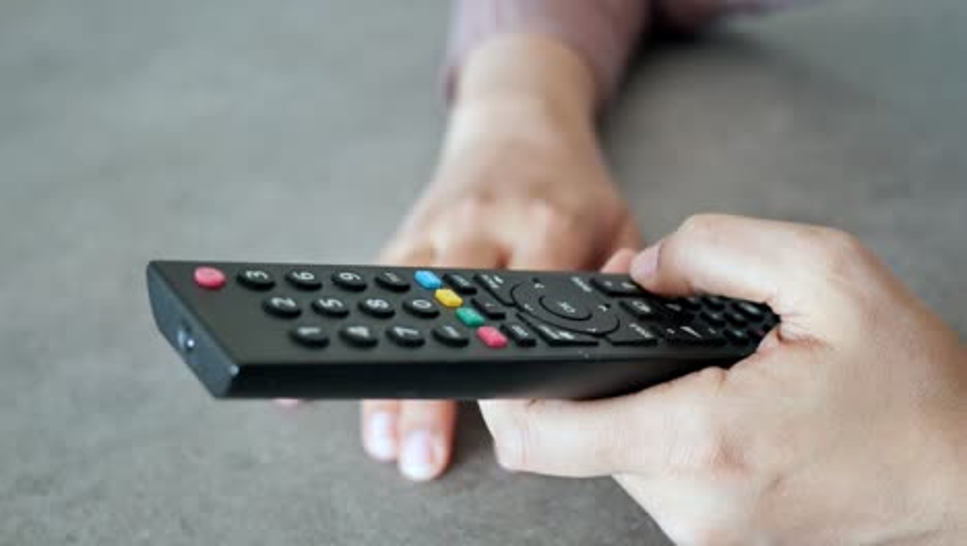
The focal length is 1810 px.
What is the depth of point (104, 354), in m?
0.594
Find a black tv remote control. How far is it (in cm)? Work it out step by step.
Pixel: (439, 329)
Opposite edges: (160, 323), (761, 336)
Size in pixels = √((761 - 160)² + (336 - 323)²) = 601 px
Physical size ≈ 15.5 cm
Distance = focal length × physical size / size in pixels = 1810 × 15.5 / 601 = 46.7 cm
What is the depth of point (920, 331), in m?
0.505
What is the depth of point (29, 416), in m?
0.560
